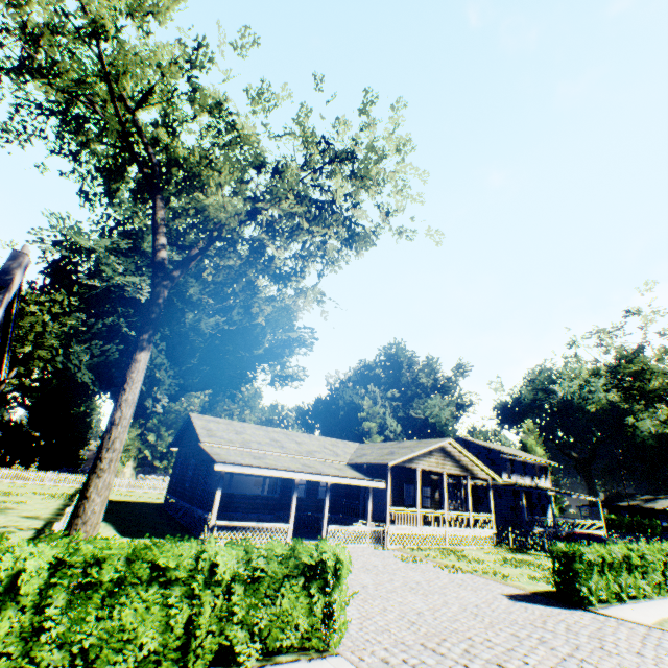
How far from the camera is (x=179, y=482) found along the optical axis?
2366 cm

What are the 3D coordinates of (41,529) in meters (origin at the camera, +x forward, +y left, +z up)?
(14.43, 12.65, -8.45)

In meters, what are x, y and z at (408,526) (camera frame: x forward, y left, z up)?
(20.36, -4.55, -11.74)

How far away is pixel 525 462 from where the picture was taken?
135ft

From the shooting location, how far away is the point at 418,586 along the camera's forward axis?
470 inches

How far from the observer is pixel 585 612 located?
10.9 m

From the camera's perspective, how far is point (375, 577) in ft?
40.8

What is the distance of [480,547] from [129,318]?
40.5m

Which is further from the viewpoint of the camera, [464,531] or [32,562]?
[464,531]

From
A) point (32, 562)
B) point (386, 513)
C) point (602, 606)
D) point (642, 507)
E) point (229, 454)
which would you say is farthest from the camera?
point (642, 507)

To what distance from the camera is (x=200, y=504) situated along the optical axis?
1764cm

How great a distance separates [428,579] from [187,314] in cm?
4134

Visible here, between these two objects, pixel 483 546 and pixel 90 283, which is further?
pixel 90 283

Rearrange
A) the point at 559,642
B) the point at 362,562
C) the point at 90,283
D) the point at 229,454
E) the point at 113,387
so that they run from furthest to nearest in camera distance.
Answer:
the point at 113,387 → the point at 90,283 → the point at 229,454 → the point at 362,562 → the point at 559,642

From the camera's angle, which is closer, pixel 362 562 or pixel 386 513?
pixel 362 562

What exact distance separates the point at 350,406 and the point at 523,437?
129 feet

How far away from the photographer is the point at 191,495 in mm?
19578

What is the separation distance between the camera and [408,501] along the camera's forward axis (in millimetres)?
31219

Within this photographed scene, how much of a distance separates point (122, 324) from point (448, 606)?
130 feet

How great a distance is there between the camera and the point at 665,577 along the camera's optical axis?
14797mm

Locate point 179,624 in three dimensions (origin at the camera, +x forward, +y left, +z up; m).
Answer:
(5.32, 2.47, -4.63)

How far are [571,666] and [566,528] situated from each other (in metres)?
38.5

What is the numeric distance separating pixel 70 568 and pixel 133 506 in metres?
24.4
